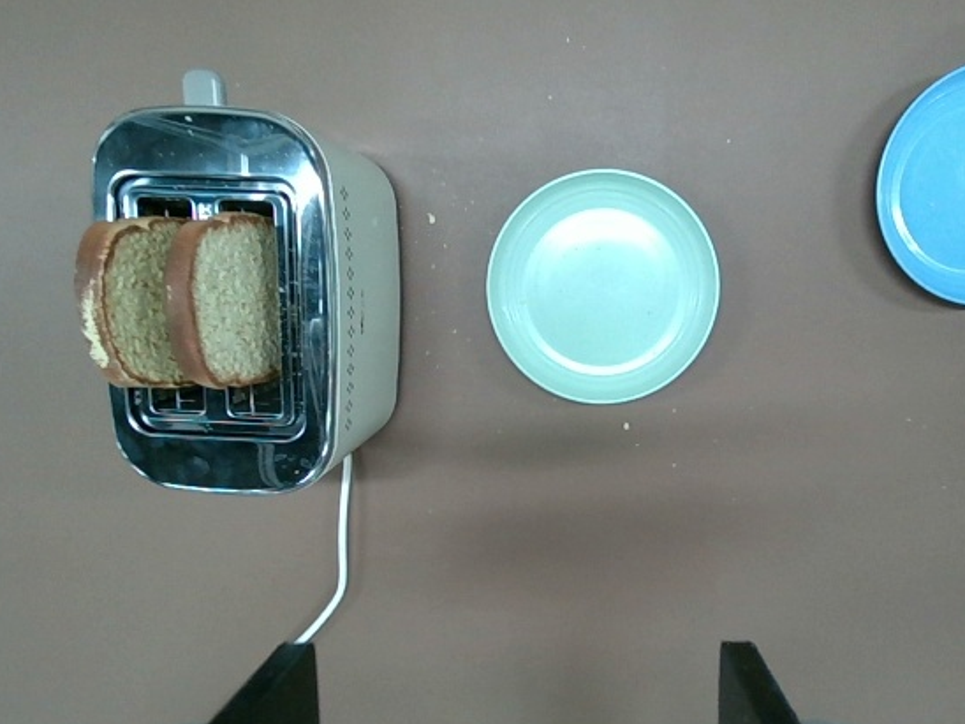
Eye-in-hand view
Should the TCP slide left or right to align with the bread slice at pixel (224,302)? left
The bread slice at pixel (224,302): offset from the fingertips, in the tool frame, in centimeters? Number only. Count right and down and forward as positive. [-19.5, -9.9, 25.5]
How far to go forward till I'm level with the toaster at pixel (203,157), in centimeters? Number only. 27.0
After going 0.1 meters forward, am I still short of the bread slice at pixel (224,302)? yes
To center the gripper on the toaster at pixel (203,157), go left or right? left
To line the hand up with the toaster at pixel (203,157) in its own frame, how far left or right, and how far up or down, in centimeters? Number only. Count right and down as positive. [-21.2, -18.8]
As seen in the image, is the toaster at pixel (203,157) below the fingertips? no
